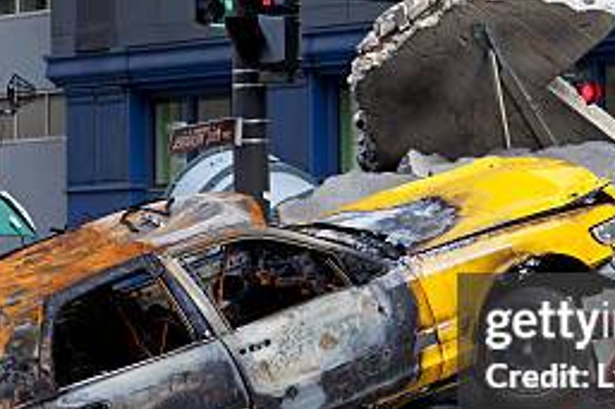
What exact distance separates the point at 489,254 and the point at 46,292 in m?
2.45

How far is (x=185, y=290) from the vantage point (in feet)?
56.6

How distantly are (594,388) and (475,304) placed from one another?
81 centimetres

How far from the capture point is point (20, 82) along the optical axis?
5030 centimetres

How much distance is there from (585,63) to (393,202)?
23005mm

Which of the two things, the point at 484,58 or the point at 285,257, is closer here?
the point at 285,257

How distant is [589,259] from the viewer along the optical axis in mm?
17650

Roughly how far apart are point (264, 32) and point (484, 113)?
19.6 ft

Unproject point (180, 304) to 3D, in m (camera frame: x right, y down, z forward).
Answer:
(-0.69, 0.55, 17.23)

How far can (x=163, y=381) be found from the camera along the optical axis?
17.0 meters

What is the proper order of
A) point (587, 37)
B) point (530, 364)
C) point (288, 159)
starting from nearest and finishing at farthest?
1. point (530, 364)
2. point (587, 37)
3. point (288, 159)

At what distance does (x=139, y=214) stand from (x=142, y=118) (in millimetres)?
30103

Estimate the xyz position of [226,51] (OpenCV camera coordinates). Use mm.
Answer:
(-1178, -2217, 45774)

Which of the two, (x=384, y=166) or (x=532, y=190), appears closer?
(x=532, y=190)

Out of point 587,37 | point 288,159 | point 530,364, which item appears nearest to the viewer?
point 530,364

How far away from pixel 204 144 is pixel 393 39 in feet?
17.0

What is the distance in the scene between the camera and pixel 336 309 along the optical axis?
17254 millimetres

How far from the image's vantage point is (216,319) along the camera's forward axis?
17.2 metres

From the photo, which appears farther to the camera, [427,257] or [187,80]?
[187,80]

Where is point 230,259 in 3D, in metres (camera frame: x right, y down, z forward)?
(-0.42, 0.31, 17.55)

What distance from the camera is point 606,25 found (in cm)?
2427

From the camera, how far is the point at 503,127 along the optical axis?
24738 millimetres

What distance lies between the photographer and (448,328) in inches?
684
